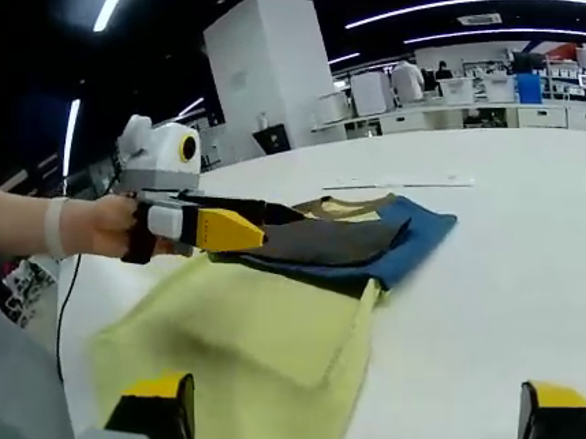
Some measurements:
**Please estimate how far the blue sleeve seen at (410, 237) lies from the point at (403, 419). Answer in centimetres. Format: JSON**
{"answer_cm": 19.6}

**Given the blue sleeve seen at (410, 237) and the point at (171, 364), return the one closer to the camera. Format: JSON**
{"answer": "point at (171, 364)"}

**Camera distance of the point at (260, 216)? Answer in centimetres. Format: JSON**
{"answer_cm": 26.9}

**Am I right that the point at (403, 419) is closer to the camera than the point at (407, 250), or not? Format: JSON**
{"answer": true}

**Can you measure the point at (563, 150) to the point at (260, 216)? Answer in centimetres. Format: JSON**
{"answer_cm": 65.4}

